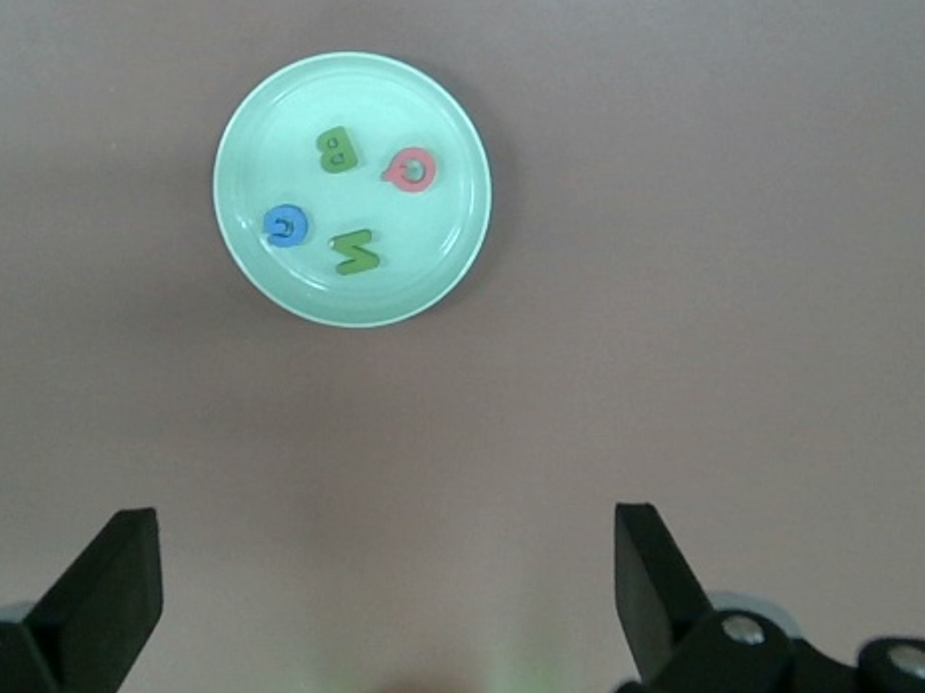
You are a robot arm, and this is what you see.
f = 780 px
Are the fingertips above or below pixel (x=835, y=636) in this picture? above
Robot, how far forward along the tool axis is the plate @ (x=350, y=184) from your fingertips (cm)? approx. 41.4 centimeters
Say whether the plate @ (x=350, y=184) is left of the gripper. yes
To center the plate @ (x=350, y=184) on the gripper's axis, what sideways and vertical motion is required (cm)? 5.0 centimeters left / 5.2 centimeters up
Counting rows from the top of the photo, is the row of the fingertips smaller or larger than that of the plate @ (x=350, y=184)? larger
